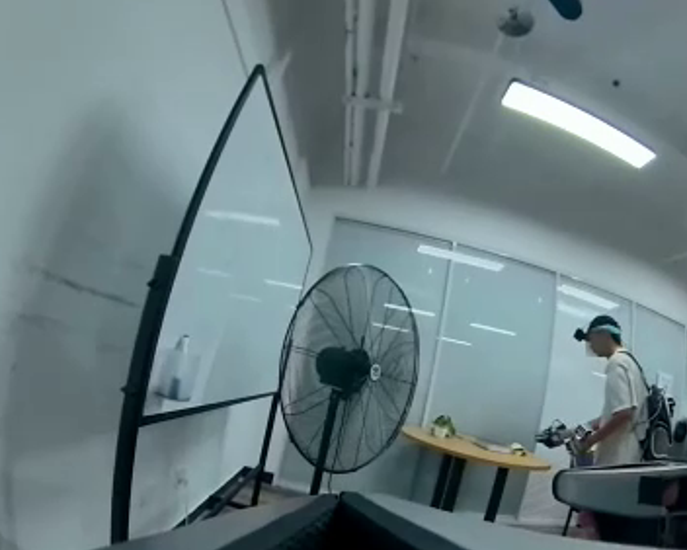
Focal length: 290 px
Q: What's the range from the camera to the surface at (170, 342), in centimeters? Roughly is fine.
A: 55 cm
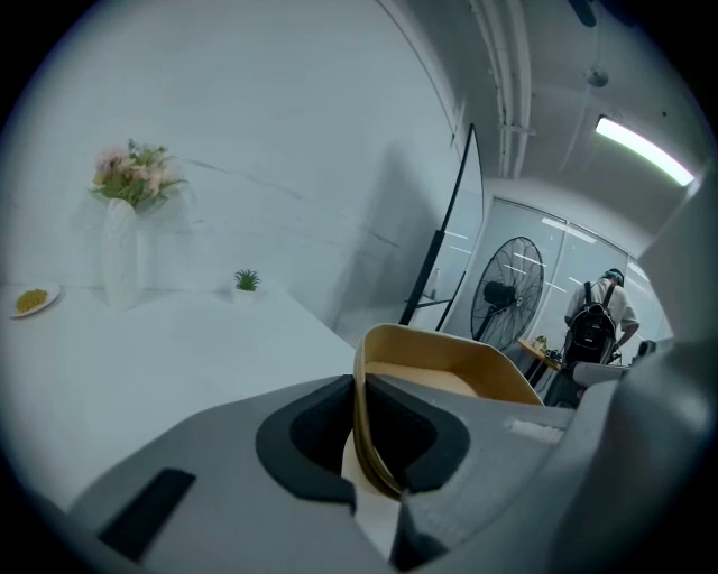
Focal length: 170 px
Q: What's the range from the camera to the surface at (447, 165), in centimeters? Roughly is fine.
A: 112 cm
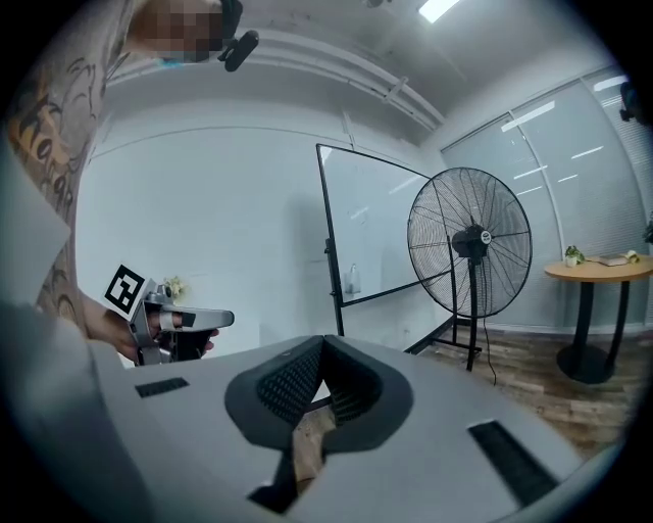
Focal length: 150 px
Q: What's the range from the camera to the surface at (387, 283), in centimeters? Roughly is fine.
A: 84 cm
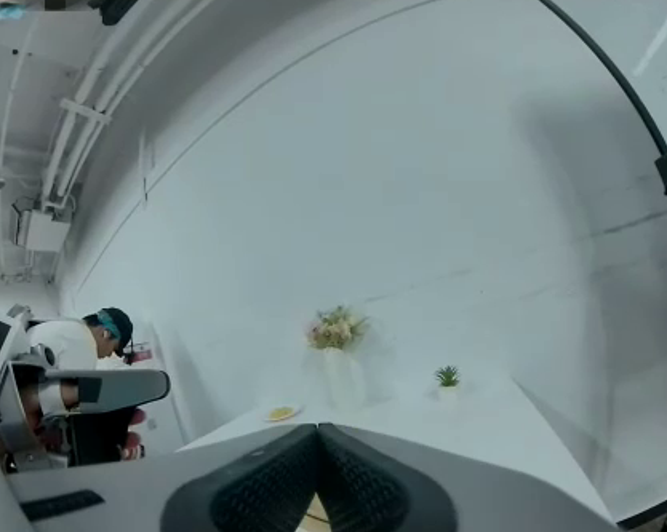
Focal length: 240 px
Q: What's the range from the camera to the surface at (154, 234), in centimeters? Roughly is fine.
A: 129 cm
